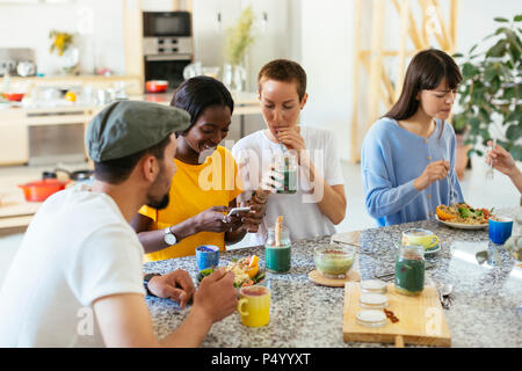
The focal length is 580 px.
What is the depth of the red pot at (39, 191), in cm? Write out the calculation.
Edges: (22, 192), (66, 183)
True size ≈ 34.6 cm
Size in the image = √((66 - 22)² + (192 - 183)²) = 45 px
Depth = focal length · true size / size in the image = 580 · 34.6 / 45 = 446.0 cm
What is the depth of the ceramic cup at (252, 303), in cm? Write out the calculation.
Edges: (254, 285), (254, 327)
True size ≈ 10.4 cm
Size in the image = 327 - 285 = 42 px
Depth = focal length · true size / size in the image = 580 · 10.4 / 42 = 143.6 cm
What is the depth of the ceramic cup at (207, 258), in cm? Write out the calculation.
Edges: (207, 245), (207, 269)
True size ≈ 7.2 cm
Size in the image = 269 - 245 = 24 px
Depth = focal length · true size / size in the image = 580 · 7.2 / 24 = 174.0 cm
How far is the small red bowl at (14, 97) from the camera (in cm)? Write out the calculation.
Edges: (2, 95), (24, 95)
True size ≈ 20.0 cm
Size in the image = 24 - 2 = 22 px
Depth = focal length · true size / size in the image = 580 · 20.0 / 22 = 527.3 cm
